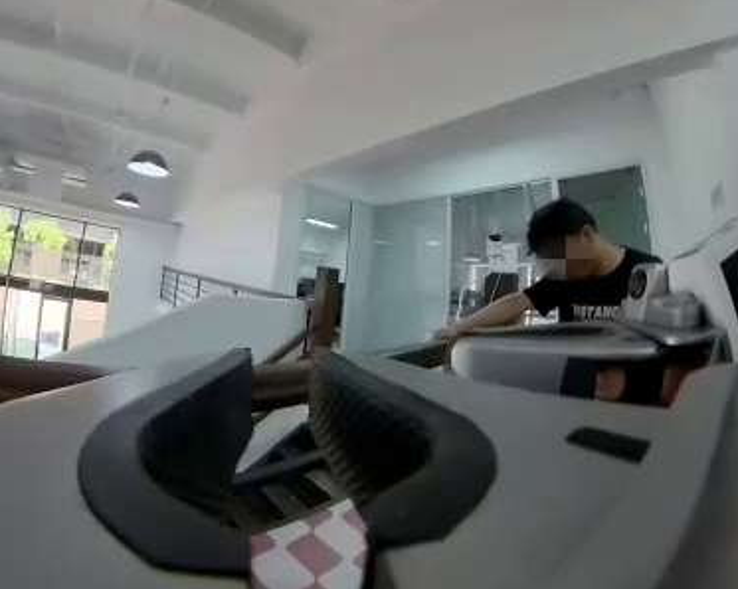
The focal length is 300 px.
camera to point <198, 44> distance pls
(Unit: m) 2.18 m
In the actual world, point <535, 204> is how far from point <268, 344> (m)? 3.23 m
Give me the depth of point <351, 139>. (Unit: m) 2.26 m
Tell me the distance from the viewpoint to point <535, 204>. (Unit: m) 3.35 m
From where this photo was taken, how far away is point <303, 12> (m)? 2.08 m
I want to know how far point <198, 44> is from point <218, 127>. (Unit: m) 1.78 m
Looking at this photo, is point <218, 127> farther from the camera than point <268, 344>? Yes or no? Yes
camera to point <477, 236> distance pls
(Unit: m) 3.78 m
